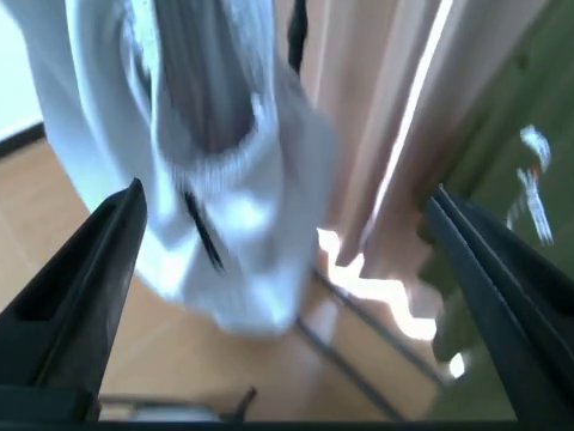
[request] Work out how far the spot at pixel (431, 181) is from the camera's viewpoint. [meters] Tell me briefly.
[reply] The distance between the lens and the spot at pixel (431, 181) is 0.828 m.
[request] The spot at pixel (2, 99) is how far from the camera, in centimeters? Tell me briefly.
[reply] Along the camera's viewing axis, the spot at pixel (2, 99) is 176.4 cm out.
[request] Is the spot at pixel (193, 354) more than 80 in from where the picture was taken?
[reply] Nope.
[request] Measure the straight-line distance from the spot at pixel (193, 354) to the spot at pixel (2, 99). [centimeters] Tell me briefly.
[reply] From the spot at pixel (193, 354) to the spot at pixel (2, 99) it is 156.7 cm.
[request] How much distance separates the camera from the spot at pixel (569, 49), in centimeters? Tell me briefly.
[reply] The depth of the spot at pixel (569, 49) is 45.4 cm.
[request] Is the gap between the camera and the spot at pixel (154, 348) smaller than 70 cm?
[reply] Nope.
